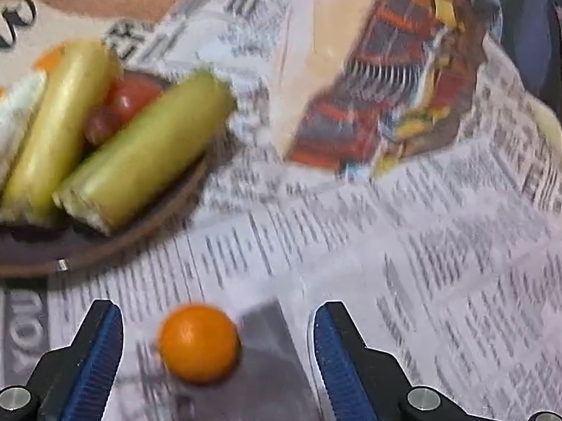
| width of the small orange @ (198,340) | 34 millimetres |
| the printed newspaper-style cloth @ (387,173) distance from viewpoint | 248 millimetres |
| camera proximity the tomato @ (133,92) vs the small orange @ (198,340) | the small orange |
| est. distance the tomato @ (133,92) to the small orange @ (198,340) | 149 millimetres |
